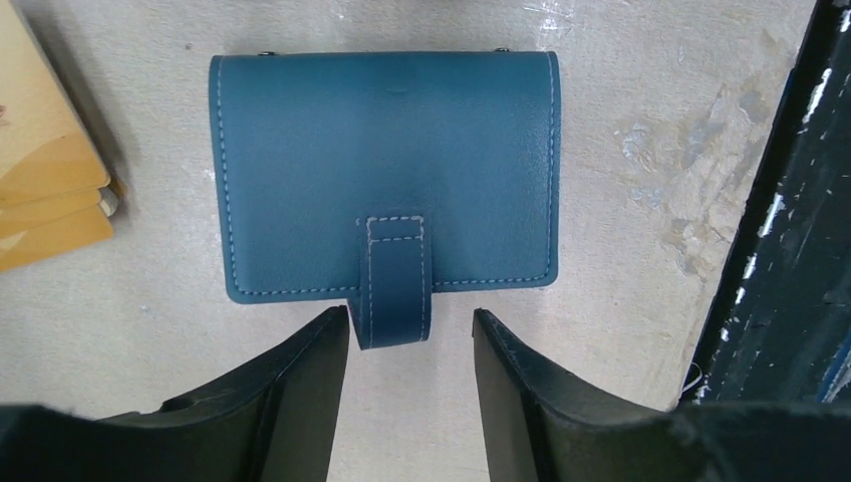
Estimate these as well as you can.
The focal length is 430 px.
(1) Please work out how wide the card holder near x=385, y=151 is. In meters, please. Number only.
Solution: 0.102
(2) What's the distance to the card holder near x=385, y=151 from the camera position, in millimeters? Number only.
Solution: 128
